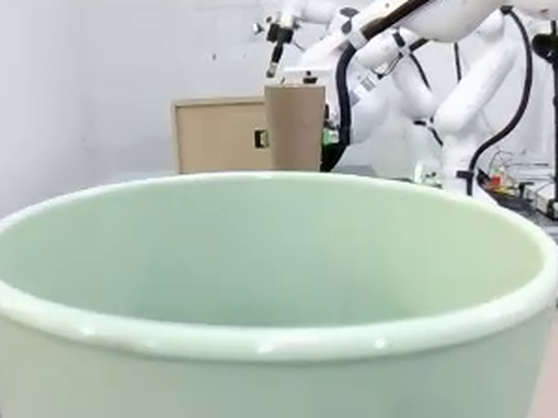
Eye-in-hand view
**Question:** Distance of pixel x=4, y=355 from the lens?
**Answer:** about 7 centimeters

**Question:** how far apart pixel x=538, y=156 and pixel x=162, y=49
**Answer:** about 204 centimeters

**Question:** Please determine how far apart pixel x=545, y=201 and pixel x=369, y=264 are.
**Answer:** about 240 centimeters

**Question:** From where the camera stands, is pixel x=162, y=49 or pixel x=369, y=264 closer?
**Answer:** pixel x=369, y=264

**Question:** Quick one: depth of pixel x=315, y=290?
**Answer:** about 12 centimeters

